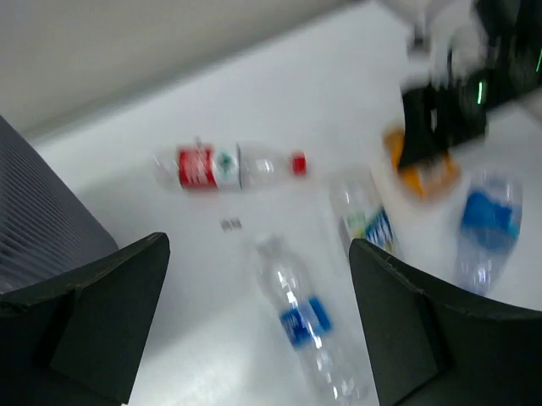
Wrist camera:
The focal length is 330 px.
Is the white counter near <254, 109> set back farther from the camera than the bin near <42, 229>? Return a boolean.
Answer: true
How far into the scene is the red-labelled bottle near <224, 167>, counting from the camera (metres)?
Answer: approx. 0.485 metres
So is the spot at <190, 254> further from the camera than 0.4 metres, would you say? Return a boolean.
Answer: true
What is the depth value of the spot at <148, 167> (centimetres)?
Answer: approx. 55.4 centimetres
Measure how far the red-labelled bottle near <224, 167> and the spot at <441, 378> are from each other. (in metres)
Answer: approx. 0.438 metres
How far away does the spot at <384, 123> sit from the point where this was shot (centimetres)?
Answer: approx. 59.8 centimetres
